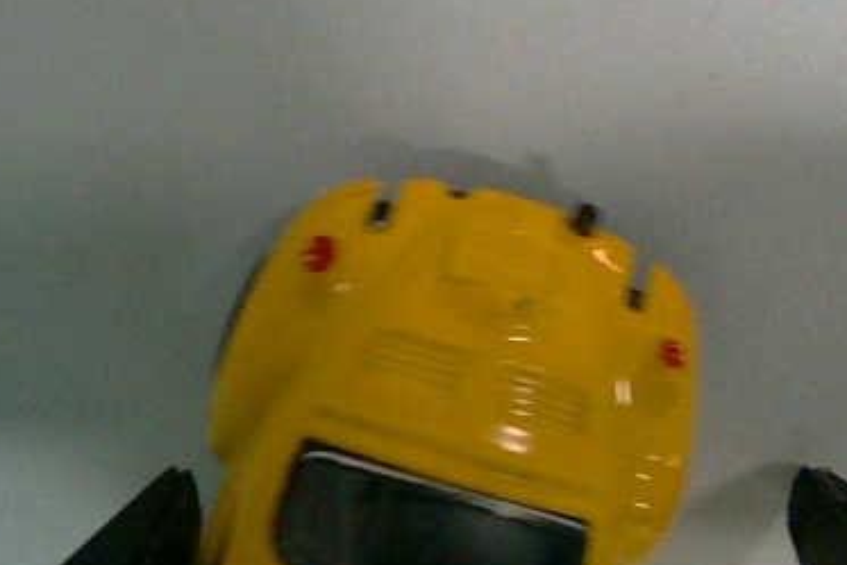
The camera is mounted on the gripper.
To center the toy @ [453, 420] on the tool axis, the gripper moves 0.4 centimeters to the left and 2.1 centimeters up.
